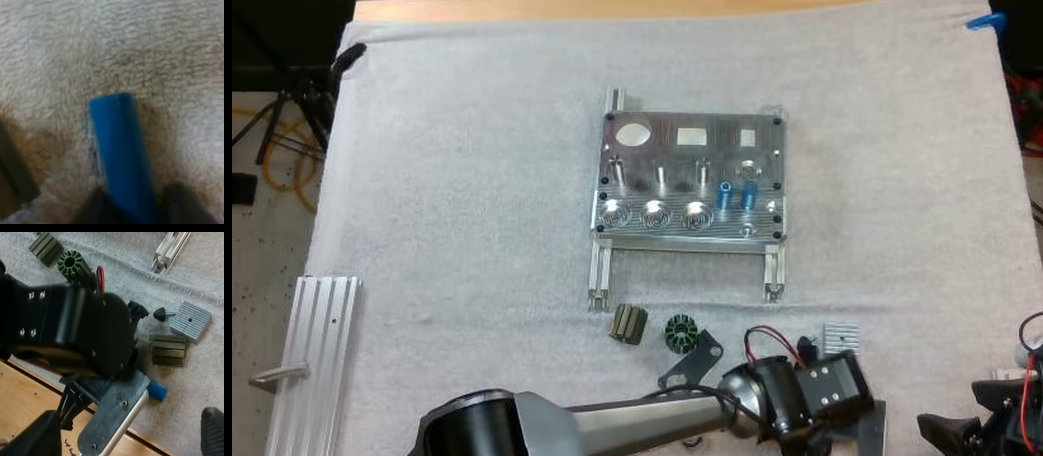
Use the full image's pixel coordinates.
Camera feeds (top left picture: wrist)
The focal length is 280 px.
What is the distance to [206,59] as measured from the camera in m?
0.097

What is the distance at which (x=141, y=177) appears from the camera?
7.9 centimetres

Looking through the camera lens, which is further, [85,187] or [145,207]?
[85,187]

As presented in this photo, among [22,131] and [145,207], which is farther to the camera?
[22,131]

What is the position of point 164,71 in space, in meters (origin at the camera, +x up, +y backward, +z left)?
(0.014, -0.099, -0.018)

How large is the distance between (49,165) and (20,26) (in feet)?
0.167

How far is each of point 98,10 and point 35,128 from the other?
0.156 ft

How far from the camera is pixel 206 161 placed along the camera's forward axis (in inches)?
3.83

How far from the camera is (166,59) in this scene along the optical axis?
0.099 m

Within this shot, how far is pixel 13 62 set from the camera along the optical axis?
106 millimetres

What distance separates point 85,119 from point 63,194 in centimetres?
2.7

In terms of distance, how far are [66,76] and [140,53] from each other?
0.028m

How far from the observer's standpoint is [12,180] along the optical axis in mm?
94

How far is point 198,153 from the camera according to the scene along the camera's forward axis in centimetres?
9.8

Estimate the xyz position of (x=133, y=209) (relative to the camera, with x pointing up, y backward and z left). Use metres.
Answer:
(-0.027, -0.078, -0.006)

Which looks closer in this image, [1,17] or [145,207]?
[145,207]

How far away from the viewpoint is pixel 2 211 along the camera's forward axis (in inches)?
3.62

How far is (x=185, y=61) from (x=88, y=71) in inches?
1.35

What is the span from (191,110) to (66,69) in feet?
0.153

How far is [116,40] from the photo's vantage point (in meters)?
0.101

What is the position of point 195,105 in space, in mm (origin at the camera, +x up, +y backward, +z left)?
(2, -98, -29)
